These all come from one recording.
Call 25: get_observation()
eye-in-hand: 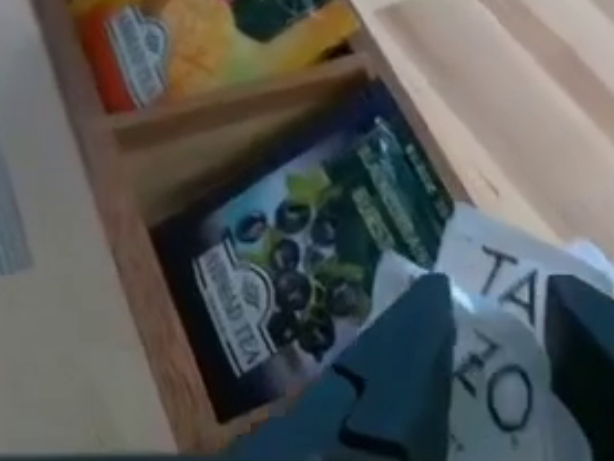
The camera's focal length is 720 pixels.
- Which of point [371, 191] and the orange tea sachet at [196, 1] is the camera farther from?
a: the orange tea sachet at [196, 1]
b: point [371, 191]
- a
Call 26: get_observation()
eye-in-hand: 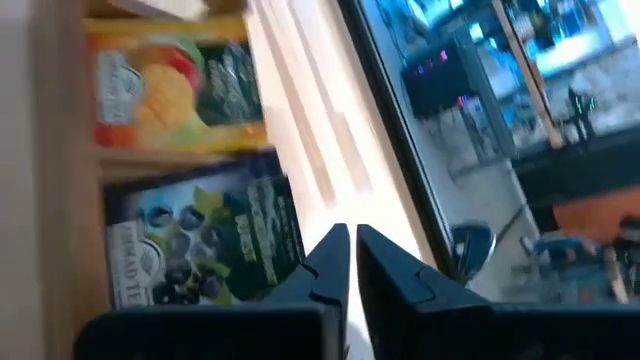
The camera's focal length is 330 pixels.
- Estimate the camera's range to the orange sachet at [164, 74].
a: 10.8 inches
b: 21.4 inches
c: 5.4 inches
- c
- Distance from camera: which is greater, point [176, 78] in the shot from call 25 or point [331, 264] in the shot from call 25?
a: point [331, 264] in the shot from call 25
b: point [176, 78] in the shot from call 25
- b
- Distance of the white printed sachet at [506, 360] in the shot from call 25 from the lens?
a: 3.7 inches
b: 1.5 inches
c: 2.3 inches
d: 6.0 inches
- a
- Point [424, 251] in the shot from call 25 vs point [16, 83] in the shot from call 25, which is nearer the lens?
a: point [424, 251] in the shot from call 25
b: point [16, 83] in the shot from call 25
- a
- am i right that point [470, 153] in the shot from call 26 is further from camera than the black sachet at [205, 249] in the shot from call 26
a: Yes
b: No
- a
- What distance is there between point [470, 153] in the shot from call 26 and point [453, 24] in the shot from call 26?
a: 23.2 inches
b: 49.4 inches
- b
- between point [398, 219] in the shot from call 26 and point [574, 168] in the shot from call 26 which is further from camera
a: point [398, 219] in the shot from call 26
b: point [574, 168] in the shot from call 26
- b
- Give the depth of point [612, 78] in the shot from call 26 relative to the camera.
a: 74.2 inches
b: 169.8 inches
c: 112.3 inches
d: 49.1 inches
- c
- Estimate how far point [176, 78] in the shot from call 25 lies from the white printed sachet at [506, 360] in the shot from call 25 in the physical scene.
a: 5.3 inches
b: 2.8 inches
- a
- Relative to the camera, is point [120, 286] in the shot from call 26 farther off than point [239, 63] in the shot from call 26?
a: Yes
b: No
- b
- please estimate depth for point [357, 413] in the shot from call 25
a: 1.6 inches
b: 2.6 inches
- b
